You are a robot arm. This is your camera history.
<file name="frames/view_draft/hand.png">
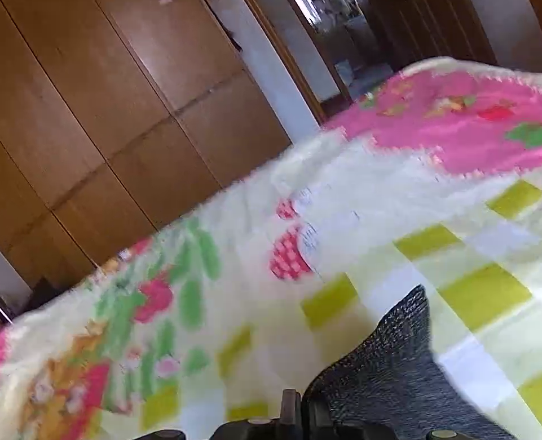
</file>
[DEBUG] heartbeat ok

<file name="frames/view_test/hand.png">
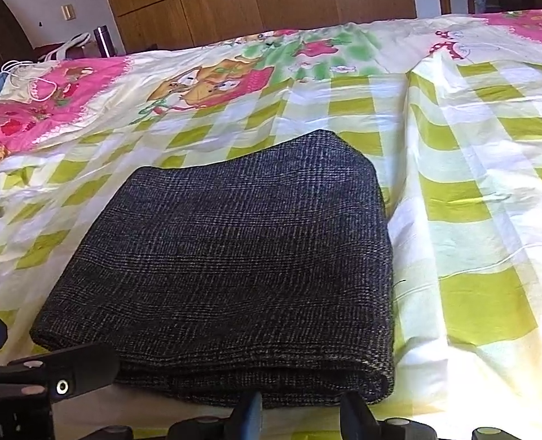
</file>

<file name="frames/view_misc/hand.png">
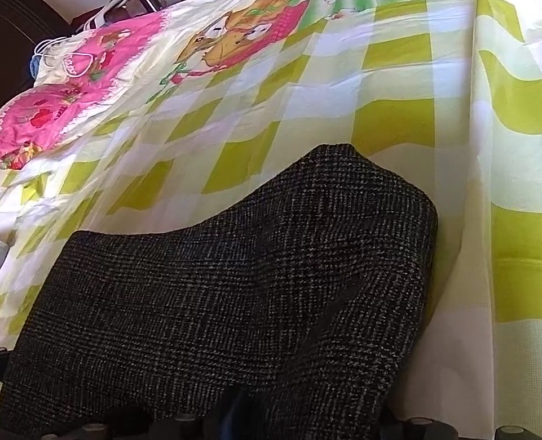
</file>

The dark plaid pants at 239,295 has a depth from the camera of 0.16 m.
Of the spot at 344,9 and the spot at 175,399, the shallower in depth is the spot at 175,399.
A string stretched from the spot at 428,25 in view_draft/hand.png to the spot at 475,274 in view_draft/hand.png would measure 2.45 m.
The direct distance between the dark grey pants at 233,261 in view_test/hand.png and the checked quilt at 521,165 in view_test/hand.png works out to 0.26 m.
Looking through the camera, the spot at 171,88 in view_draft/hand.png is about 1.98 m away.
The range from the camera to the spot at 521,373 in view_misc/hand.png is 0.12 m.
